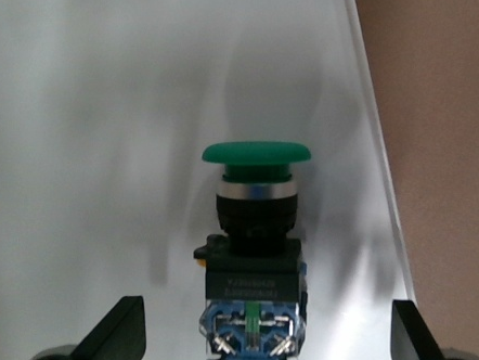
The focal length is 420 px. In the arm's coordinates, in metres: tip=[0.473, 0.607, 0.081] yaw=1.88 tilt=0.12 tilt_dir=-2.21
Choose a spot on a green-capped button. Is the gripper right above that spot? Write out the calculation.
Green-capped button: at (255, 253)
Where the gripper would land: (271, 309)
Error right in the image: about -0.004 m
Error up in the image: about 0.026 m
Image right, in the arm's axes = (cos(yaw), sin(yaw)) = (cos(1.88), sin(1.88)) = (-0.304, 0.953)
Image up, in the arm's axes = (-sin(yaw), cos(yaw)) = (-0.953, -0.304)
Move = error right * image right + error up * image up = -0.004 * (-0.304, 0.953) + 0.026 * (-0.953, -0.304) = (-0.024, -0.012) m
Goal = tip + move = (0.473, 0.607) + (-0.024, -0.012) = (0.449, 0.595) m
Distance to move = sqrt((-0.024)^2 + (-0.012)^2) = 0.027 m
Lined up (within 0.02 m)? 0.027 >= 0.02, so no
